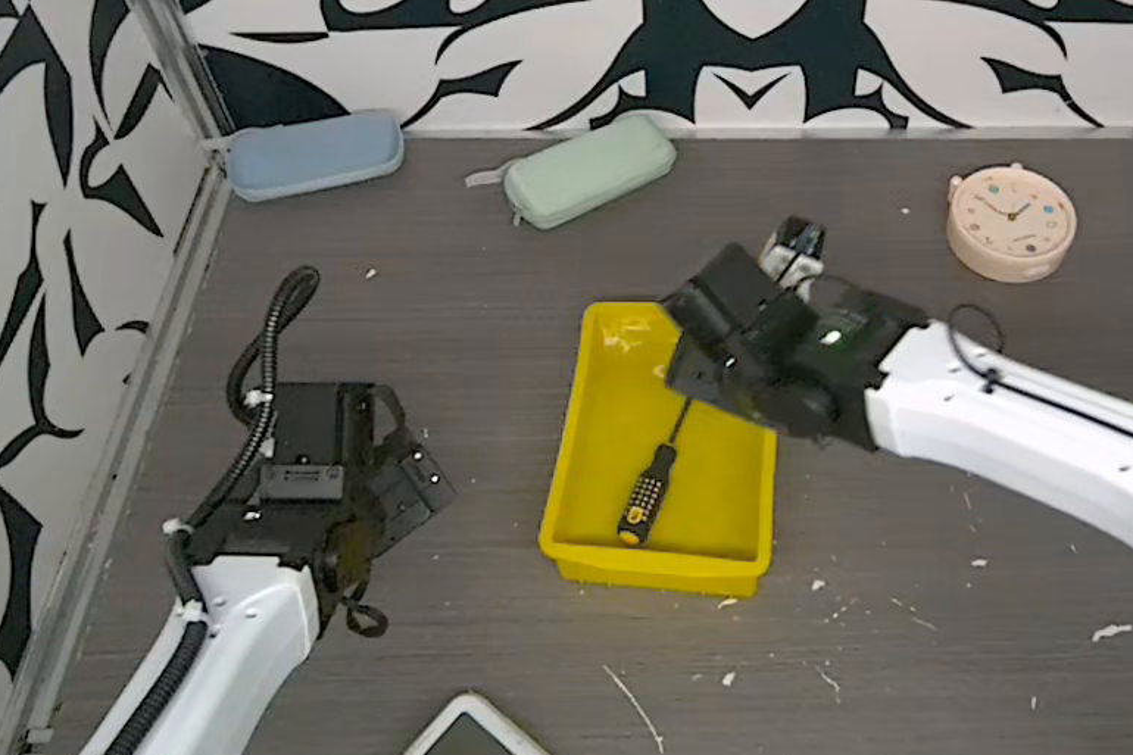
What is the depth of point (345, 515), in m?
0.636
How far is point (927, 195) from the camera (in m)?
1.175
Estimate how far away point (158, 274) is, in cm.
117.4
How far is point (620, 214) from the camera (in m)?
1.176
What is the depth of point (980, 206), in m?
1.137
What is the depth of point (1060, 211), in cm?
113.5
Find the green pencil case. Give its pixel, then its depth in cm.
(558, 184), 116.7 cm
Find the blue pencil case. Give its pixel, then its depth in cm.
(274, 162), 118.8 cm
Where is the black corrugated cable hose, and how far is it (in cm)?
(178, 551), 59.4 cm
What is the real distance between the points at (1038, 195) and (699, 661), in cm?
58.4
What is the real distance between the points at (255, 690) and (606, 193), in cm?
71.4
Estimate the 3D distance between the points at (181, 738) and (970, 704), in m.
0.585
